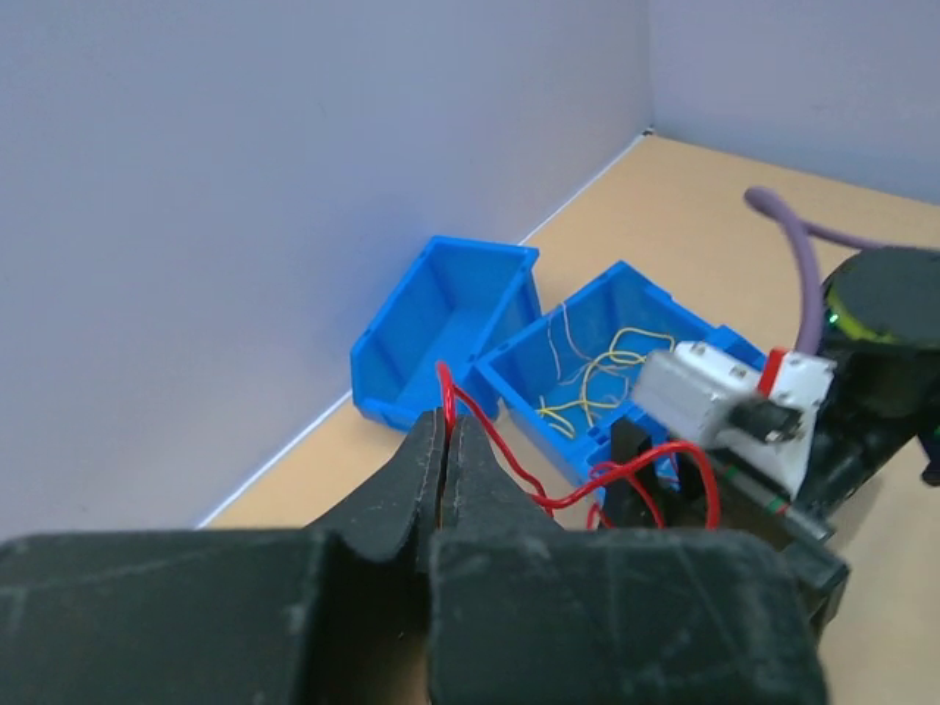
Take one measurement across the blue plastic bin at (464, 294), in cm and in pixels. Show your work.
Actual span ≈ 24.7 cm
Opposite edges: (404, 429), (483, 243)
Span in pixels = sqrt((483 - 404)^2 + (429 - 243)^2) = 202 px
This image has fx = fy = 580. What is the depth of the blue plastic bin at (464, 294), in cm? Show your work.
Distance = focal length * actual span / span in pixels = 580 * 24.7 / 202 = 70.9 cm
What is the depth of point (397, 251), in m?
0.721
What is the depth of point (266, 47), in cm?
51.1
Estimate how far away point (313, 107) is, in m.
0.566
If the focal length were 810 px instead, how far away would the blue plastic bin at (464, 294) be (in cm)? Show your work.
Distance = focal length * actual span / span in pixels = 810 * 24.7 / 202 = 99.0 cm
